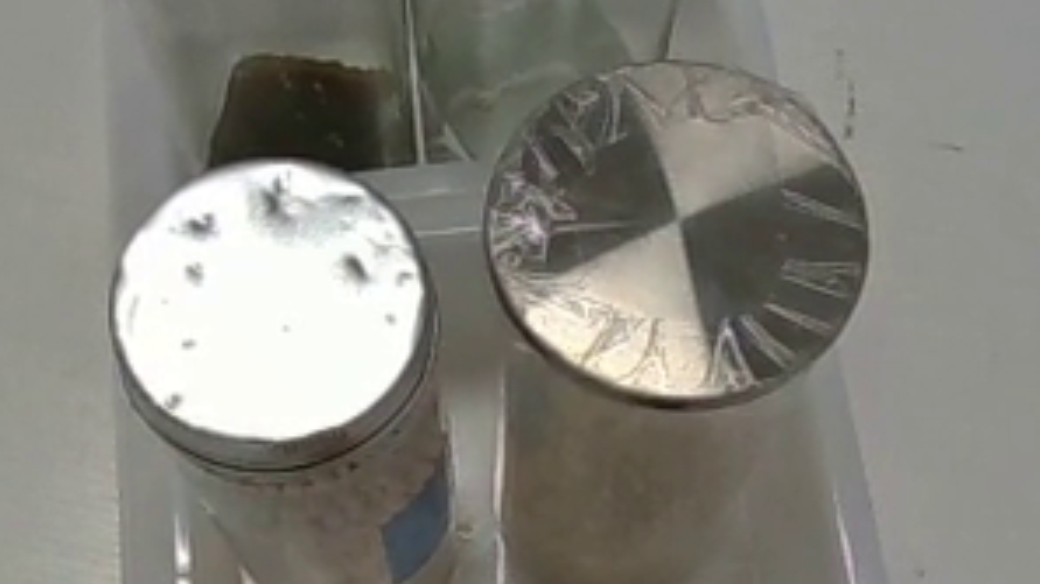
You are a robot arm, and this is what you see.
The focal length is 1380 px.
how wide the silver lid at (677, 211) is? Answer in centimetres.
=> 6.7 centimetres
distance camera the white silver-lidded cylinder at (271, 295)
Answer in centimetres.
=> 24.5 centimetres
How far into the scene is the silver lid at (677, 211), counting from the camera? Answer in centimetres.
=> 24.4 centimetres
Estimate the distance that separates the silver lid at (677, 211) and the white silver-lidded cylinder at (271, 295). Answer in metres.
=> 0.074 metres
